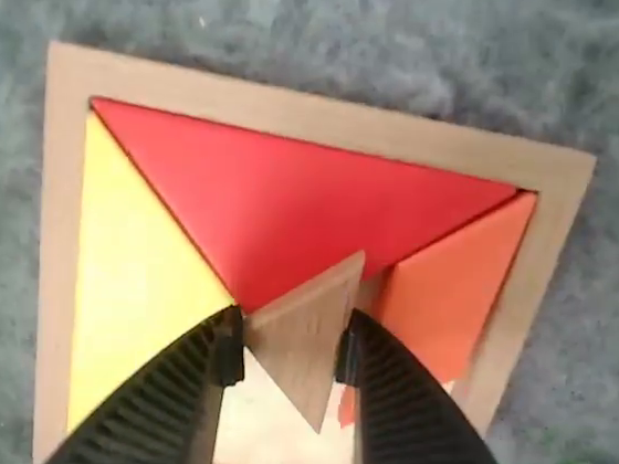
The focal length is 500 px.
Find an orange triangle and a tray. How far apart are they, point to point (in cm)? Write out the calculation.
Orange triangle: pixel (448, 291), depth ≈ 12.4 cm
Tray: pixel (321, 112), depth ≈ 11.2 cm
Offset across the image ≈ 5.2 cm
Depth offset = 12.4 - 11.2 = 1.2 cm
Total distance = sqrt(offset across the image^2 + depth offset^2) = sqrt(5.2^2 + 1.2^2) = 5.3 cm
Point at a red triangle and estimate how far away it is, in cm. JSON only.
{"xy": [298, 201], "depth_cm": 11.9}
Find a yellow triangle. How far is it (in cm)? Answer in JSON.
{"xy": [134, 280], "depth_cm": 12.8}
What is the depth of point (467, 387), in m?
0.133
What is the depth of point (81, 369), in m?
0.138
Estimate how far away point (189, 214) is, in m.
0.122
